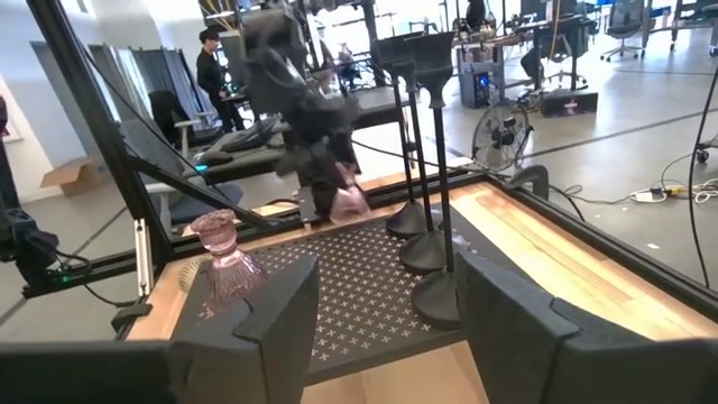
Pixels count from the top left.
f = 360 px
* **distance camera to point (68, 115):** 4.9 m
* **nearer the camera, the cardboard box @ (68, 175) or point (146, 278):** point (146, 278)
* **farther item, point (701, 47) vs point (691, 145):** point (701, 47)
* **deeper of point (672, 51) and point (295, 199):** point (672, 51)
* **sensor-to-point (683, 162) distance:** 2.5 m
